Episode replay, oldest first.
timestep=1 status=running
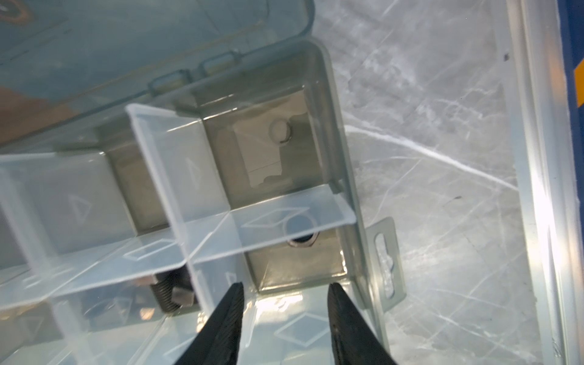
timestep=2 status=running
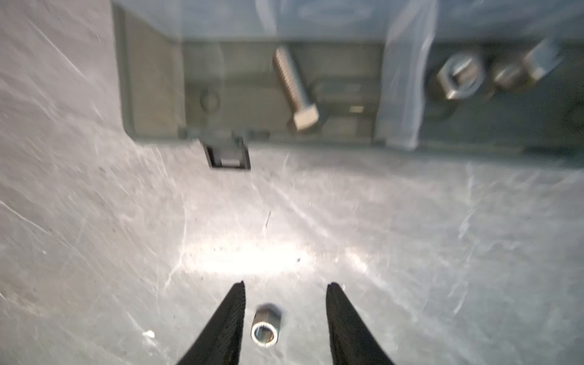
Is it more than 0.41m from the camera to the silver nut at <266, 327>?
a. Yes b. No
b
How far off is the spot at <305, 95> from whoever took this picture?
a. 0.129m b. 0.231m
a
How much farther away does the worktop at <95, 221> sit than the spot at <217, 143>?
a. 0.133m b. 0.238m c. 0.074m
c
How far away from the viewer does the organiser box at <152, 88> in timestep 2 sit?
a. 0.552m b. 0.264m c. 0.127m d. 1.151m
c
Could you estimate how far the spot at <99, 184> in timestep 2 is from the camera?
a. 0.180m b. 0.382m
a
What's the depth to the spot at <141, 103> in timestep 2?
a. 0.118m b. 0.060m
a
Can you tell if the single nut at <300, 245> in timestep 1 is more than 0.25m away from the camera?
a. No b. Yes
a
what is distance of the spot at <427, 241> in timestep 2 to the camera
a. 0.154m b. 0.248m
a
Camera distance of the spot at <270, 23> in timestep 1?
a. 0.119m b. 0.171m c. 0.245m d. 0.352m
a
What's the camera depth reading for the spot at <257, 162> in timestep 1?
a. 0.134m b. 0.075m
a
